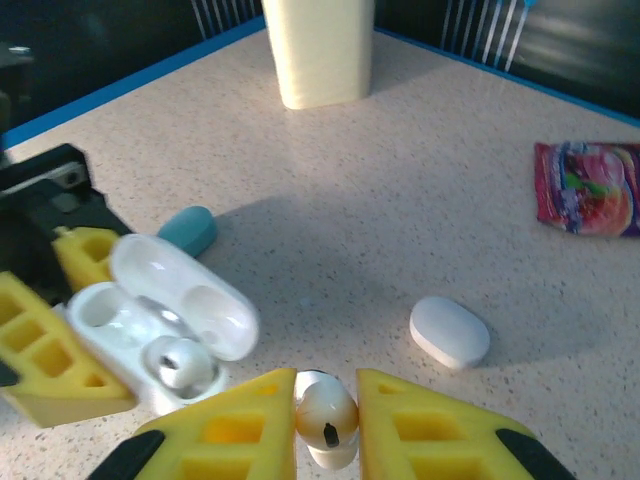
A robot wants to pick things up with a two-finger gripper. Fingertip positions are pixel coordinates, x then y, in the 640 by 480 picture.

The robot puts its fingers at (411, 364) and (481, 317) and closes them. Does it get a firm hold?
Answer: Yes

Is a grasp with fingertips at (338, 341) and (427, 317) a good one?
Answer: No

